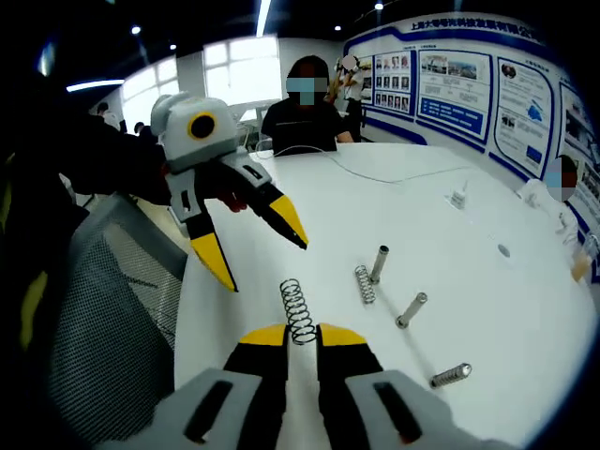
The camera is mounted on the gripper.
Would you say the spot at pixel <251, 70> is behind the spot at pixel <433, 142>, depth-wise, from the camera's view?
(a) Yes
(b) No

(a)

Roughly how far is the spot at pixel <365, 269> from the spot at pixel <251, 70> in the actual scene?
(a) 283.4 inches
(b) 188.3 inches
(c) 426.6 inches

(b)

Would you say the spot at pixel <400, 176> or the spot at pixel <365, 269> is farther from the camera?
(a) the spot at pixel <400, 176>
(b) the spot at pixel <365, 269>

(a)

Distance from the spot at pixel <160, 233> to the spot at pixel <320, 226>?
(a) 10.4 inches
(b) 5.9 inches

(a)

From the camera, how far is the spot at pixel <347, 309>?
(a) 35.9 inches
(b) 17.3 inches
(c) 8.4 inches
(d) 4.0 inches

(c)

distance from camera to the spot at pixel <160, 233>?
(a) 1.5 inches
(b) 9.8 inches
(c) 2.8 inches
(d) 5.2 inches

(b)

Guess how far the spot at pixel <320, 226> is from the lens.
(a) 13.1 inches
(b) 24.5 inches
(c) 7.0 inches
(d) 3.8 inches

(a)

